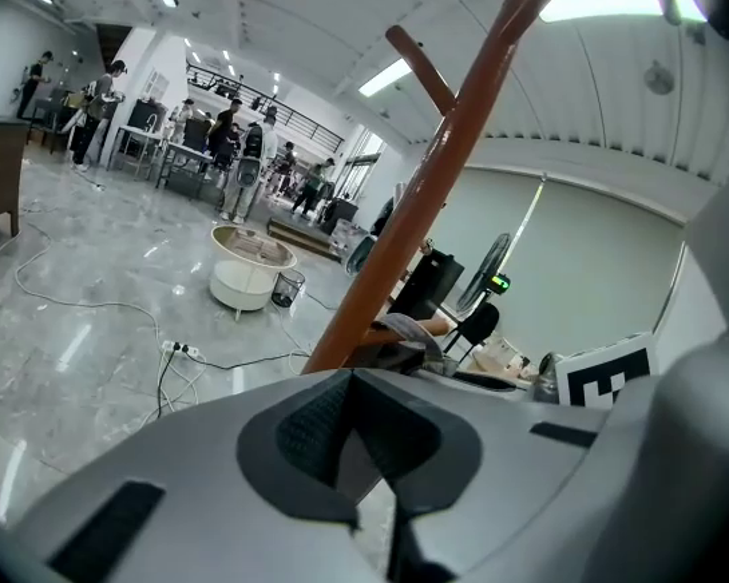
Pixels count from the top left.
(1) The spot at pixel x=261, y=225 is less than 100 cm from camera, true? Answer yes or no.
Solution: No
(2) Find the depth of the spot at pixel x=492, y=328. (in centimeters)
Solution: Close to 202.1 cm.
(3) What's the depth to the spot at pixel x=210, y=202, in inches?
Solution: I'd say 106.7 in.
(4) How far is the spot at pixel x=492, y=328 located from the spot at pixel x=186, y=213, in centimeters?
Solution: Just about 395.4 cm.
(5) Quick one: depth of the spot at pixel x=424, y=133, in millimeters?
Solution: Roughly 2897 mm.
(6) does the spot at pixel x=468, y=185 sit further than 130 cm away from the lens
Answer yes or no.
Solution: Yes
